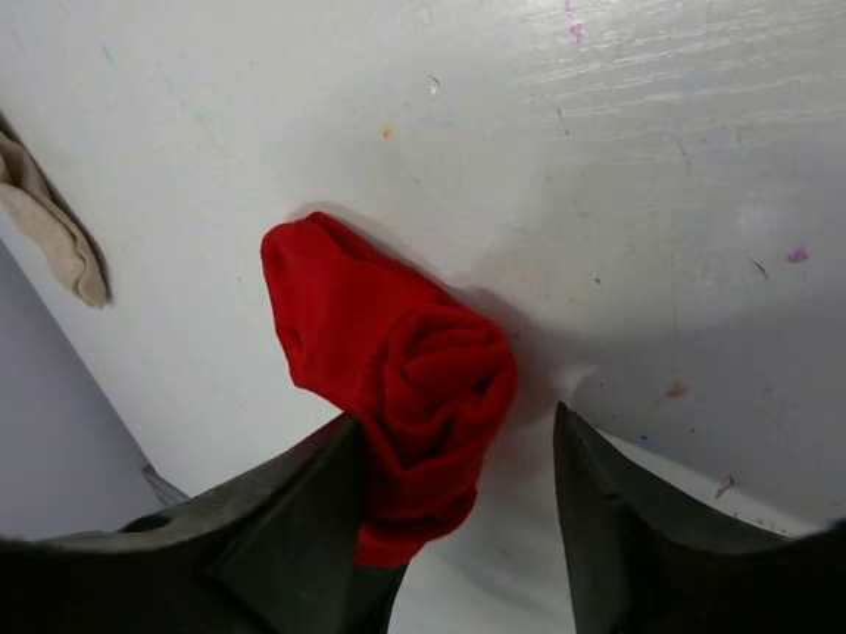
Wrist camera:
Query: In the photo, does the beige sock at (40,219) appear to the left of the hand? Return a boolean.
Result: true
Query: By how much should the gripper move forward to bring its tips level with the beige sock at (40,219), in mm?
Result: approximately 195mm
